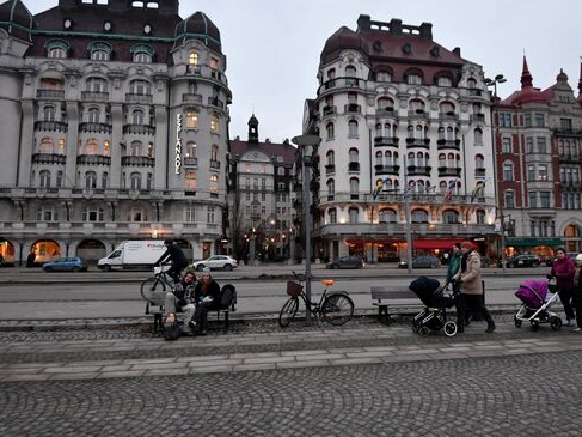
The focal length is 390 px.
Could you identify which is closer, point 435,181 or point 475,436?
point 475,436

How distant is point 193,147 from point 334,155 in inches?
712

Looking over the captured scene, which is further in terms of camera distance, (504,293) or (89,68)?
(89,68)

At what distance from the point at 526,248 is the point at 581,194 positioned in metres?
12.3

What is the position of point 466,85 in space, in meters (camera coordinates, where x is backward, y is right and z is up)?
(-54.53, 25.21, 18.99)

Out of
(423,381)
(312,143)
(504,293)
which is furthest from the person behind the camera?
(504,293)

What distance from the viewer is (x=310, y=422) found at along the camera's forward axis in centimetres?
422

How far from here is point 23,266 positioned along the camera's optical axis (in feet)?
146

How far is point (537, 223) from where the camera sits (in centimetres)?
5346

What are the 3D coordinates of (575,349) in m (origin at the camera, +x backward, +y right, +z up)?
(-7.15, 5.42, -2.48)

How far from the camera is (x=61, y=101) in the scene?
157 ft

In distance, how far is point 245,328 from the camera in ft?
31.2

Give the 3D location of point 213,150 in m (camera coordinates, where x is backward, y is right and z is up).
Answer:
(-49.69, -9.76, 8.62)

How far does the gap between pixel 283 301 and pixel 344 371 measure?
8.18 m

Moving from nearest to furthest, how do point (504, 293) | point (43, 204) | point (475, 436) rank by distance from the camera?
point (475, 436), point (504, 293), point (43, 204)

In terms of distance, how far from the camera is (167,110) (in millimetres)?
49986

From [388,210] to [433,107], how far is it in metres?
16.2

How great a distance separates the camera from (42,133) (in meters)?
47.4

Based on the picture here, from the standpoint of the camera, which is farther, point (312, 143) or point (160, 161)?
point (160, 161)

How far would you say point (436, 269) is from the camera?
120 feet

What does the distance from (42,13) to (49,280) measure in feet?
152

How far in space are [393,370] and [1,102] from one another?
56074 mm

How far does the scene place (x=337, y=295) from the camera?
10133mm
